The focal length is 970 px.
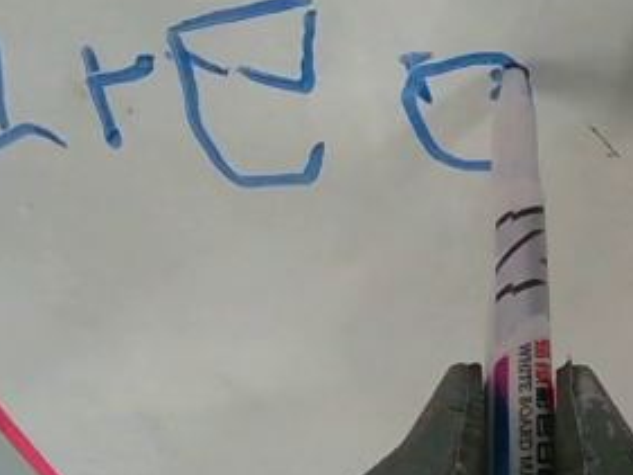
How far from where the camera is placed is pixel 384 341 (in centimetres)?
25.2

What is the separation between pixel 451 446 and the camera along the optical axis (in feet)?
0.34

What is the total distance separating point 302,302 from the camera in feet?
0.81

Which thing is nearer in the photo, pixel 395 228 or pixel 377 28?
pixel 377 28

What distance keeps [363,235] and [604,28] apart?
0.253 feet

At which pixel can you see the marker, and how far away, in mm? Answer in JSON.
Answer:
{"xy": [516, 246], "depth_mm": 153}

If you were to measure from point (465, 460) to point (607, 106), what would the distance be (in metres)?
0.11

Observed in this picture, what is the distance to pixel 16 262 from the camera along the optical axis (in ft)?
0.84

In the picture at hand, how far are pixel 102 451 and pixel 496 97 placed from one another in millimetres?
187

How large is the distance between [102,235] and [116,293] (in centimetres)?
2.1

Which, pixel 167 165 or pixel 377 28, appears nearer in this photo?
pixel 377 28

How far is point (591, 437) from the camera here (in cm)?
10.3

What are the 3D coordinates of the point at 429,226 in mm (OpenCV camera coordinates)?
(26, -3, 218)

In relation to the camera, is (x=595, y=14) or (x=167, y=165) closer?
(x=595, y=14)

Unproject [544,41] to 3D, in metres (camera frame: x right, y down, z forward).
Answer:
(0.042, -0.037, 0.177)

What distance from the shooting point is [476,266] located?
22.5 cm

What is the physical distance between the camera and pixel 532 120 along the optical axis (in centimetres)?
17.9

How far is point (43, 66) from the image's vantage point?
0.21 m
